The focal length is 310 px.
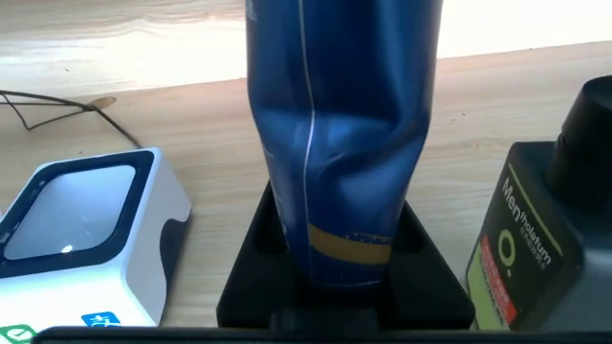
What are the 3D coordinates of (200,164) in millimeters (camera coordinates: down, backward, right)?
(-8, -320, -107)

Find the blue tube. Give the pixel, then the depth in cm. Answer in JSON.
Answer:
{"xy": [344, 142], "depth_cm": 5.2}

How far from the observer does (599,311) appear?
0.331ft

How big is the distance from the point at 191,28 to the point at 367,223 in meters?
0.47

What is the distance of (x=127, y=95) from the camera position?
0.48 m

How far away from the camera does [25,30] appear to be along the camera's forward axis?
1.439 ft

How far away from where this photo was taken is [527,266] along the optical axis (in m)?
0.12

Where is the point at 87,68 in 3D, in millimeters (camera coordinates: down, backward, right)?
(-161, -474, -333)

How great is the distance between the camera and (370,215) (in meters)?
0.06

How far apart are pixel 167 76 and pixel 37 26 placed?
0.590 feet

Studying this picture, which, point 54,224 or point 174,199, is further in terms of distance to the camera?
point 174,199

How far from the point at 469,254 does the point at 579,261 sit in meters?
0.13

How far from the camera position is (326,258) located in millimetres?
68

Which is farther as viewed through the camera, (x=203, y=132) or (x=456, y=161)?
(x=203, y=132)

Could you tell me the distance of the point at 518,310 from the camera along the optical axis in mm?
127

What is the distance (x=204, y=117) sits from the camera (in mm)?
402

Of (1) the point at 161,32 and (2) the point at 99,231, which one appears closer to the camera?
(2) the point at 99,231

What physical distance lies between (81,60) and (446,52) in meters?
0.54
